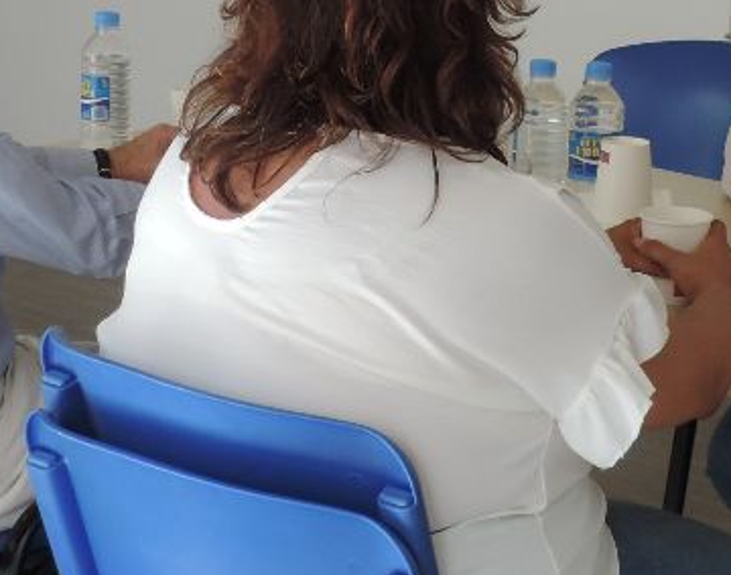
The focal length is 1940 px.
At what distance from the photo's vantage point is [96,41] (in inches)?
131

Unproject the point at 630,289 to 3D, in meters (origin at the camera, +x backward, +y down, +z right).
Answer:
(-1.66, 0.00, 0.23)

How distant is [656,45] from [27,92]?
10.5 ft

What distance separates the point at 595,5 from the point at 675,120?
4.48 ft

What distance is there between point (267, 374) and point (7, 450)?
0.73m

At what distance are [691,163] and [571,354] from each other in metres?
1.67

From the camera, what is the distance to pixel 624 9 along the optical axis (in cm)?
449

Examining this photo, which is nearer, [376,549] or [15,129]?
[376,549]

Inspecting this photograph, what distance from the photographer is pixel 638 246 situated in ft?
7.14

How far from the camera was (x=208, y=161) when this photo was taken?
1.69 metres

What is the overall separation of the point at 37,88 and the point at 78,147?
127 inches

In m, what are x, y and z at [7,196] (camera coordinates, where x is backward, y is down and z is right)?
(-2.14, -0.10, -0.39)

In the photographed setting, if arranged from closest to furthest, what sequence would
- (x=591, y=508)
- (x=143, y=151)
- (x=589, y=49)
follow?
(x=591, y=508) → (x=143, y=151) → (x=589, y=49)

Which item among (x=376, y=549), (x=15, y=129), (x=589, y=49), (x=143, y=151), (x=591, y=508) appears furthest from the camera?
(x=15, y=129)

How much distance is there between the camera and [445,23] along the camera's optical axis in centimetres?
165

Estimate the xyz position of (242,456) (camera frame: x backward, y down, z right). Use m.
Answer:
(-1.57, 0.13, -0.10)

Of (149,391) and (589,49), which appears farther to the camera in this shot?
(589,49)

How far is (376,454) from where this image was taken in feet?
4.95

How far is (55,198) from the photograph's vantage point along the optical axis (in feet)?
7.31

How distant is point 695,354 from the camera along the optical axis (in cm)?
188

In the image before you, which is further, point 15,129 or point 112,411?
point 15,129

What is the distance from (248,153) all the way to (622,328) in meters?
0.35

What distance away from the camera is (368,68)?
1639 millimetres
